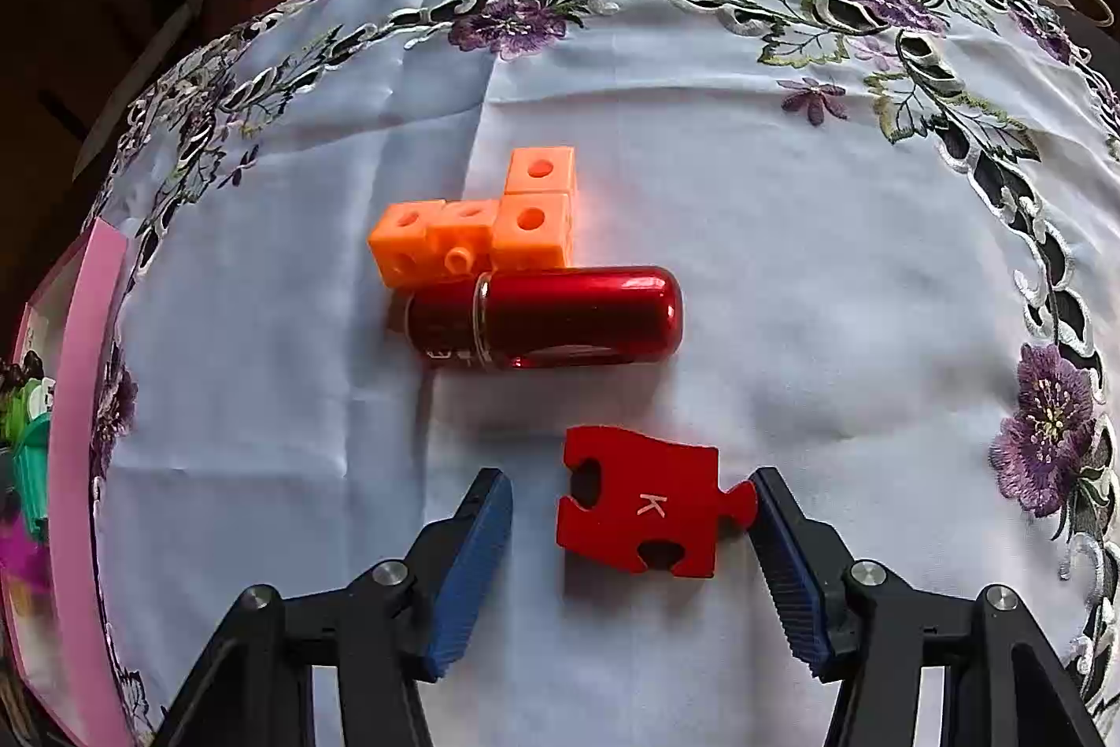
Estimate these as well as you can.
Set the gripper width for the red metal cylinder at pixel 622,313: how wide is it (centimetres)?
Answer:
2.4 cm
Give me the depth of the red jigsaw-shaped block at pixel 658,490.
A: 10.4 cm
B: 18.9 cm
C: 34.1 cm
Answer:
A
